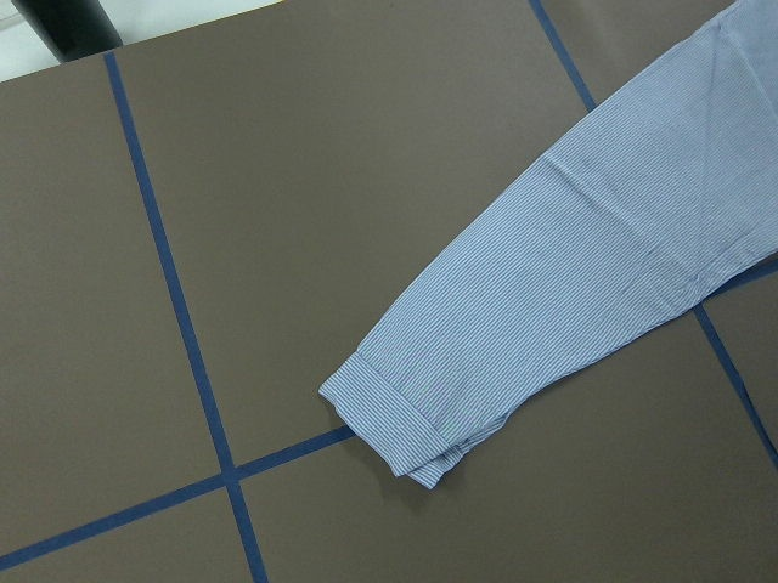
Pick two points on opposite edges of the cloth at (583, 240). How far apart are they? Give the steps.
Physical size ≈ 17.1 cm
Edge pixels: (527, 170), (652, 328)
Apparent size = √((652 - 527)² + (328 - 170)²) = 201 px
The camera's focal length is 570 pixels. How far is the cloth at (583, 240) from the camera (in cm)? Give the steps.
Depth = focal length · physical size / apparent size = 570 · 17.1 / 201 = 48.5 cm
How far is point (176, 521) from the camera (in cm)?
41.7
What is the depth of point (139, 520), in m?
0.417
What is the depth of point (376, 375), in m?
0.447
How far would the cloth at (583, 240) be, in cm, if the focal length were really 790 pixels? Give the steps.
Depth = focal length · physical size / apparent size = 790 · 17.1 / 201 = 67.2 cm
